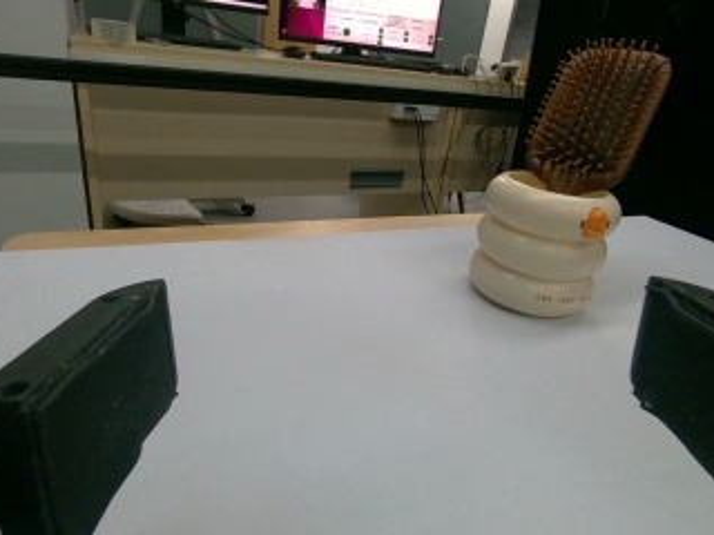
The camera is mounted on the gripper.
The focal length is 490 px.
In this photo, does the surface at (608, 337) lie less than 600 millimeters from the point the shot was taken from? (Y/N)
Y
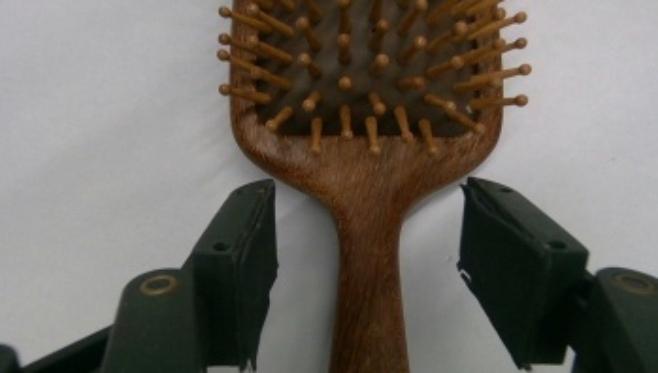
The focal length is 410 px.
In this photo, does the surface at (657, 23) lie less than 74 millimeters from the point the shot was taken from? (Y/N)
N
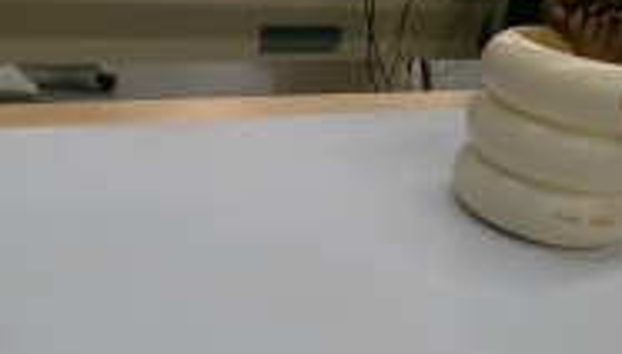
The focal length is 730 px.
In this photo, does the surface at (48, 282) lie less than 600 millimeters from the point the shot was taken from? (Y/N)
Y
